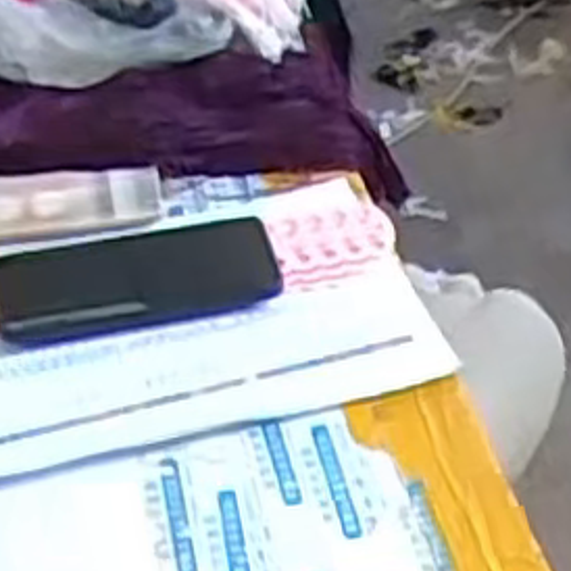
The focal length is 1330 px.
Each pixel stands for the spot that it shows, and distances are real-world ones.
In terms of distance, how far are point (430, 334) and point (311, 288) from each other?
0.088 metres

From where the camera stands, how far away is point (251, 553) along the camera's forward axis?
0.662 m

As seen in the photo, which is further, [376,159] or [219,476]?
[376,159]

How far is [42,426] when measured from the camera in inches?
29.72

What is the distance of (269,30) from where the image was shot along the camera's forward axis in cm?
103.6

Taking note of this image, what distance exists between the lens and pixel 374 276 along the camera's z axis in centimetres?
84.6

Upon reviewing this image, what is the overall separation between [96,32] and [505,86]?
6.489 ft

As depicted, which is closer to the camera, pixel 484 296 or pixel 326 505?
pixel 326 505

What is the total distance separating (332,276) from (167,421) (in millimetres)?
160

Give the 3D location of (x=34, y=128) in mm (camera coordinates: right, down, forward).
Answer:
(-174, -109, 953)

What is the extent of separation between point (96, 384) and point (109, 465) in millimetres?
82

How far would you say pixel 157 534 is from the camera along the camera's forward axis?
0.676 metres

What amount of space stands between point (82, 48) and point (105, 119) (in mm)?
65

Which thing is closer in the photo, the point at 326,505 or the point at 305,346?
the point at 326,505

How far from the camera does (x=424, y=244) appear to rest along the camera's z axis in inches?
92.28

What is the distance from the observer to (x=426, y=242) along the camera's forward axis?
2.343 meters

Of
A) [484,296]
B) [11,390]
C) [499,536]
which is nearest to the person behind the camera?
[499,536]

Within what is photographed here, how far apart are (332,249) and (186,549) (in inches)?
10.43

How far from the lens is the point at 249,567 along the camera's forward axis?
25.81 inches

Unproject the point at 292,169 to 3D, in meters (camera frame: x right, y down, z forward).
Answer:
(0.006, -0.082, 0.953)

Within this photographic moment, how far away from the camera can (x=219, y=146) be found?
96.9 cm

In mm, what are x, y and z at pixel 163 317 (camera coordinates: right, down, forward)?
(-74, 20, 819)

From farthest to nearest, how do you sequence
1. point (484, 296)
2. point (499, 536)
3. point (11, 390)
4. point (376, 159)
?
point (484, 296), point (376, 159), point (11, 390), point (499, 536)
